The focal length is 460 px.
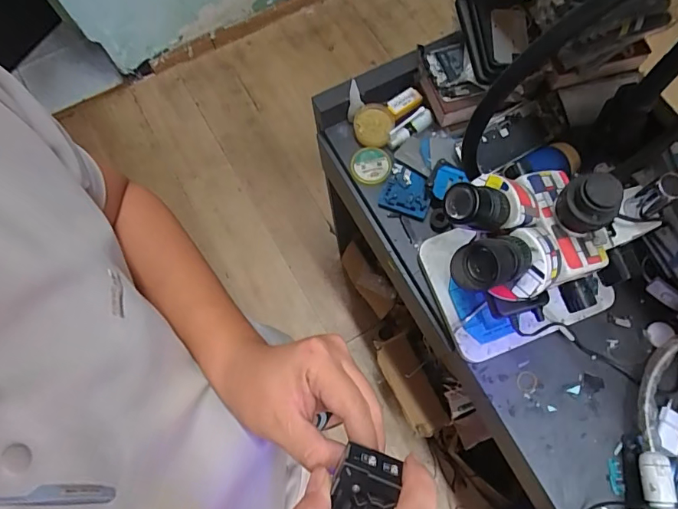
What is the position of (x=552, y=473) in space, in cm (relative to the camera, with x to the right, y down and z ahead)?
(30.1, 30.8, 62.4)

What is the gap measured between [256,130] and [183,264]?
138.9cm

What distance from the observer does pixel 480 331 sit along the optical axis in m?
0.651

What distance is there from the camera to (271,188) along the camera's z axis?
5.310 feet

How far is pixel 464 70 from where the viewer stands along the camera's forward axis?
0.688 meters

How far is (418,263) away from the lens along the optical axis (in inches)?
27.87

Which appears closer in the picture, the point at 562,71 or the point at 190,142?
the point at 562,71

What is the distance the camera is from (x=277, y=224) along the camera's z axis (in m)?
1.579

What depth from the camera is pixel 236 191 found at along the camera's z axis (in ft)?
5.381

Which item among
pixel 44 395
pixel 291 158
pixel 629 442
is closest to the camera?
pixel 44 395

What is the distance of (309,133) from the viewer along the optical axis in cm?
162.5

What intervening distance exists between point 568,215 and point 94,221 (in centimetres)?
38.5

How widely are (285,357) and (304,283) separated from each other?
1196mm

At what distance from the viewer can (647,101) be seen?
602 mm

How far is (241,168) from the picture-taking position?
1.673 m

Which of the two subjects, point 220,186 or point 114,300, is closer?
point 114,300

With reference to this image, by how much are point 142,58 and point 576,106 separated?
159.6cm

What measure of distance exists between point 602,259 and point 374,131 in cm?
45.2

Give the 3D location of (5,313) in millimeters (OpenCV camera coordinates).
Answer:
(-149, 27, 221)

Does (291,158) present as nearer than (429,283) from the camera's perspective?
No

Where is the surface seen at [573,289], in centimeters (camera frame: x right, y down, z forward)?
(24.4, 3.6, 45.9)

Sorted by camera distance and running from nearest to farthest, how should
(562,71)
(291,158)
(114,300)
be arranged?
(114,300)
(562,71)
(291,158)

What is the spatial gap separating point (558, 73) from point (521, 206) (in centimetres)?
40.1
